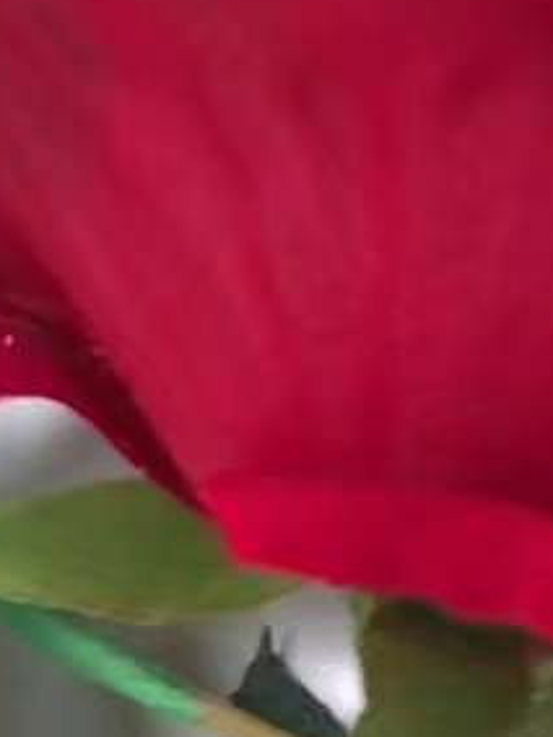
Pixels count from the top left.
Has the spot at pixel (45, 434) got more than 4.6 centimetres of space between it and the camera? Yes
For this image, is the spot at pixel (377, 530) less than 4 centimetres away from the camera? No
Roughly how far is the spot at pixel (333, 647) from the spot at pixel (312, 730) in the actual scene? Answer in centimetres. About 0.9 centimetres.
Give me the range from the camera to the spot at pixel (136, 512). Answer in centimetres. Looks like 9.7 centimetres.
